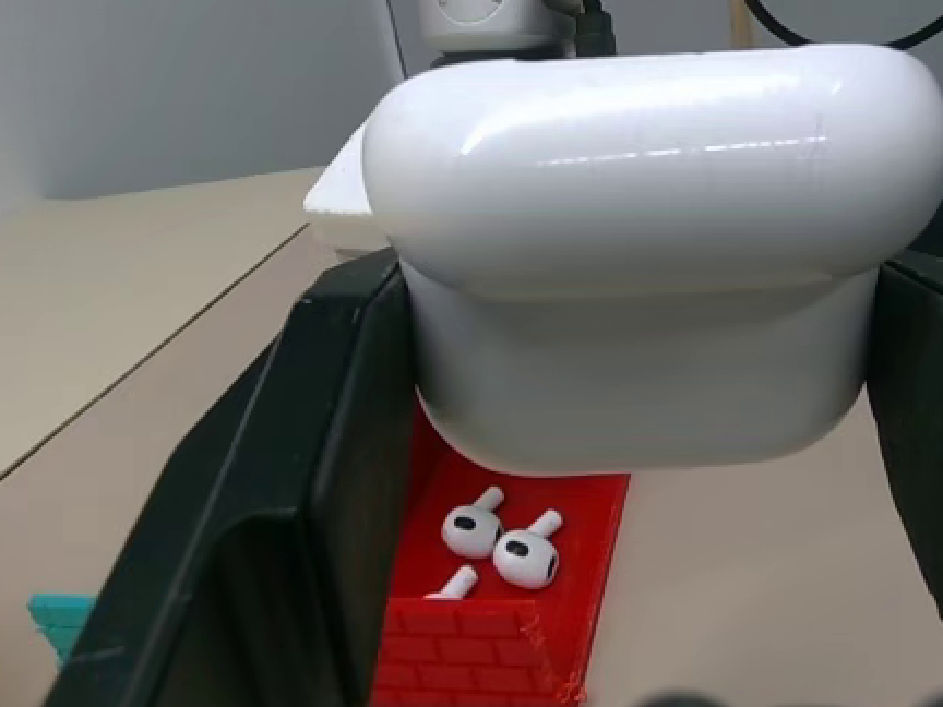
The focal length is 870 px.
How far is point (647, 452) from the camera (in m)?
0.09
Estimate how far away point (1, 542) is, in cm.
30.9
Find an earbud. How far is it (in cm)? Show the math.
Pixel: (524, 559)
Edge pixels: (497, 545), (555, 551)
Size in the image = √((555 − 497)² + (551 − 545)²) = 58 px
Physical size ≈ 1.6 cm
Distance from the camera = focal length × physical size / size in the image = 870 × 1.6 / 58 = 24.0 cm
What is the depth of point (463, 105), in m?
0.07
